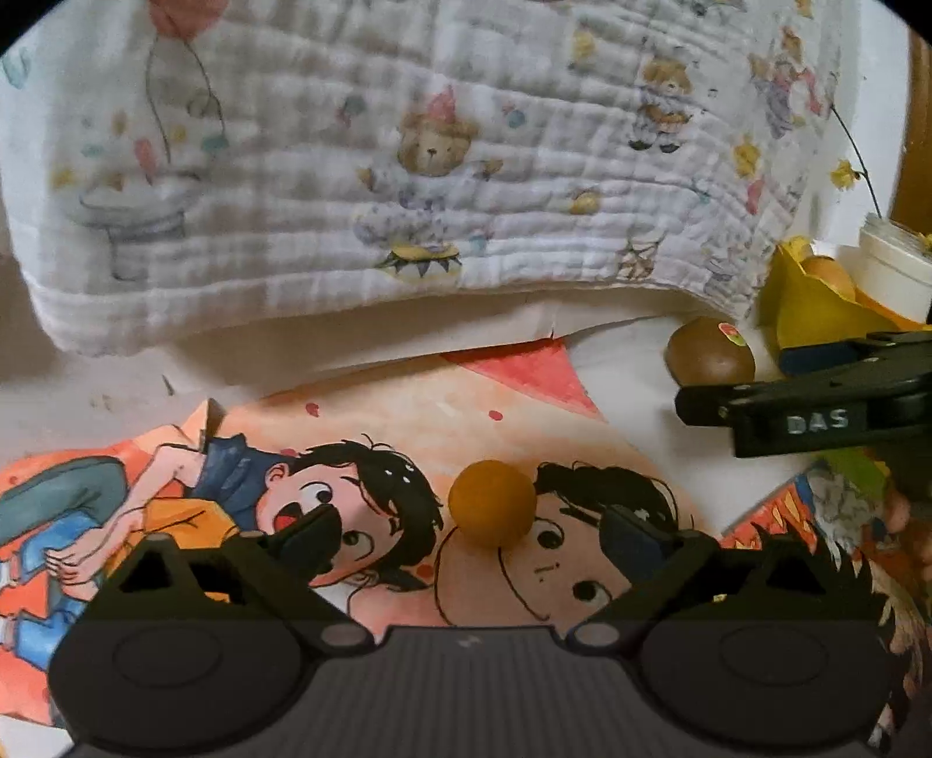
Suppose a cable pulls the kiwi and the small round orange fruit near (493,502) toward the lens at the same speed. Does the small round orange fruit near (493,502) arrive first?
yes
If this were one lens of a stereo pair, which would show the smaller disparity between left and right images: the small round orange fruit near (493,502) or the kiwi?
the kiwi
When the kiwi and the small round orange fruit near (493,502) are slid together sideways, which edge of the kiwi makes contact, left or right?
left
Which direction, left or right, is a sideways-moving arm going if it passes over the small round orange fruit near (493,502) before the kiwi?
right
